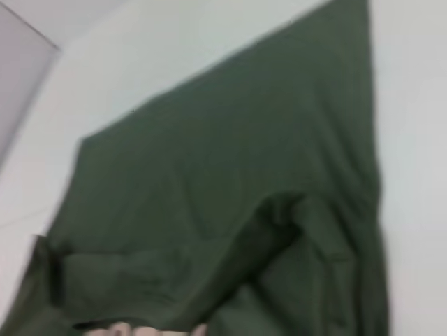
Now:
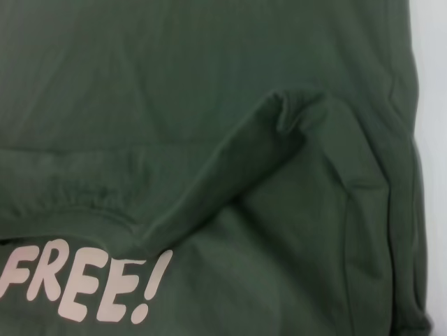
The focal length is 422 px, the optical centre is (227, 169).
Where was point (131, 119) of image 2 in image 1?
[177, 222]
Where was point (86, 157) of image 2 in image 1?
[144, 255]
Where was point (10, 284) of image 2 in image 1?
out of view
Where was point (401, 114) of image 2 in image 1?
[367, 204]
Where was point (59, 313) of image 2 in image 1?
out of view
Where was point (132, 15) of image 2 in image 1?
[179, 145]
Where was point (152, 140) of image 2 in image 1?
[191, 237]
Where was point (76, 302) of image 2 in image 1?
out of view
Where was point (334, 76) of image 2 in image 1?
[318, 179]
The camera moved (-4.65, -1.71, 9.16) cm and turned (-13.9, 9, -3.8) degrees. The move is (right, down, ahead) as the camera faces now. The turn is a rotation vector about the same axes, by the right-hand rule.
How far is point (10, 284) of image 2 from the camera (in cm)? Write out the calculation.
In image 1: out of view, so can't triangulate
Depth by eye ~ 36.1 cm
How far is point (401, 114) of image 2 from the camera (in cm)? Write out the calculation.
In image 1: (367, 204)
Lens distortion: small
With the camera's turn undone = (367, 204) rotated by (13.9, -9, 3.8) degrees = (298, 108)
Shift in x = 298 - 401 = -103 px
Pixels from centre = 298 - 227 = 71 px
Depth = (focal length * move right - pixels from centre * move ahead) / shift = (422 * (-4.65) - 71 * 9.16) / (-103) = (-1962.3 - 650.36) / (-103) = -2612.66 / (-103) = 25.4 cm
